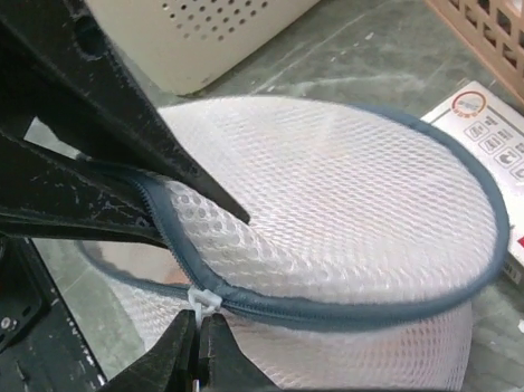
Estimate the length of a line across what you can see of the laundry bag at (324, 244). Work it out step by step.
Real size ≈ 10.6 cm
Endpoints: (143, 195), (481, 287)
Size in the image = √((481 - 143)² + (287 - 195)²) = 350 px
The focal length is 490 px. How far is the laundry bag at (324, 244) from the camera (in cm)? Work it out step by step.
Depth = focal length · real size / size in the image = 490 · 10.6 / 350 = 14.8 cm
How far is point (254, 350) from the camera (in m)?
0.150
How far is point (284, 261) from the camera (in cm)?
13.7
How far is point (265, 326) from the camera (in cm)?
14.7
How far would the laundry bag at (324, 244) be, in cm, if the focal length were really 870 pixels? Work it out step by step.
Depth = focal length · real size / size in the image = 870 · 10.6 / 350 = 26.3 cm
